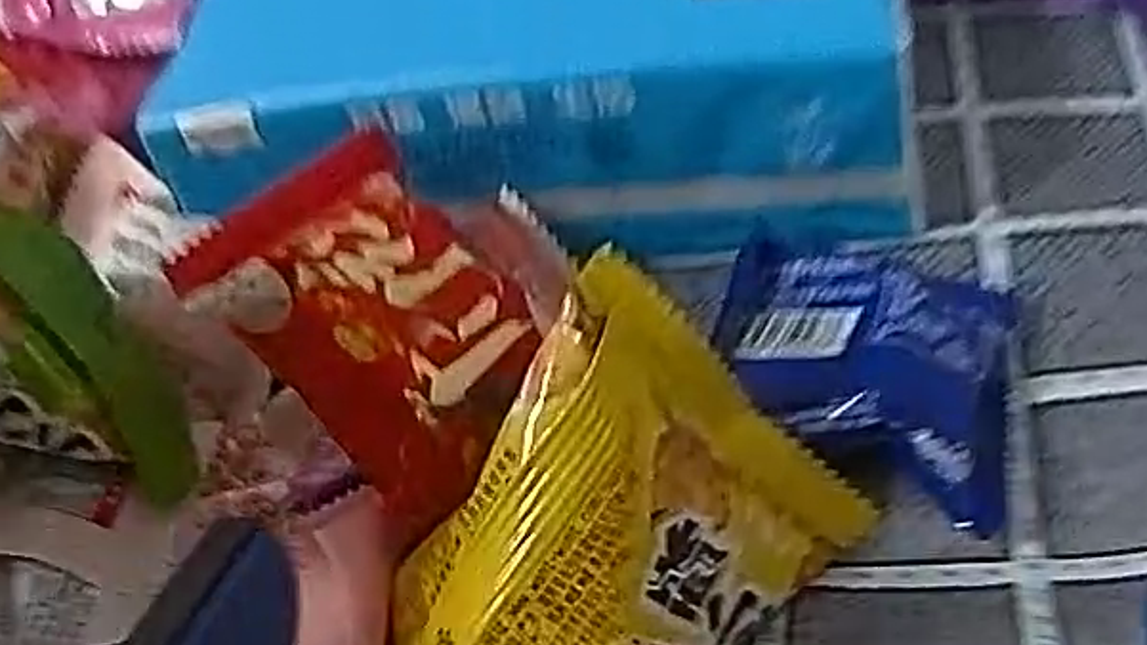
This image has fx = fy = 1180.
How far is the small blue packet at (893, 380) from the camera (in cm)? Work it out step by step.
Physical size ≈ 5.7 cm
Edges: (711, 320), (1008, 419)
Size in the image = √((1008 - 711)² + (419 - 320)²) = 313 px
Depth = focal length × physical size / size in the image = 1180 × 5.7 / 313 = 21.5 cm
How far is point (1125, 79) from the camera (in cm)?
26.5
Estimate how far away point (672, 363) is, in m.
0.167
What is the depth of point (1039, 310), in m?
0.221
